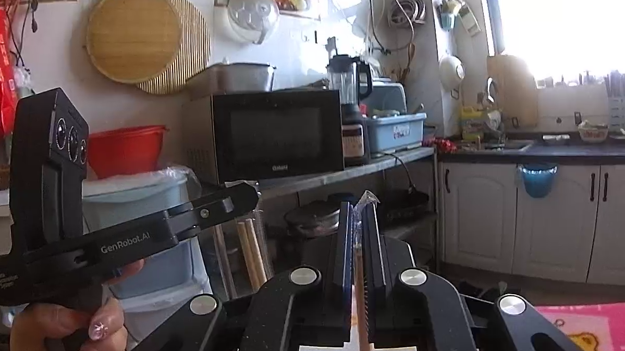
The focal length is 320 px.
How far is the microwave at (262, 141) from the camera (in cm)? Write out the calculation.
Real size ≈ 24.9 cm
Edges: (259, 92), (265, 178)
Size in pixels = √((265 - 259)² + (178 - 92)²) = 86 px
Distance from the camera = focal length · real size / size in pixels = 320 · 24.9 / 86 = 92.7 cm
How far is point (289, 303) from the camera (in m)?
0.069
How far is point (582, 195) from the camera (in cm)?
112.9
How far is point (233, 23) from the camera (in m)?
1.220
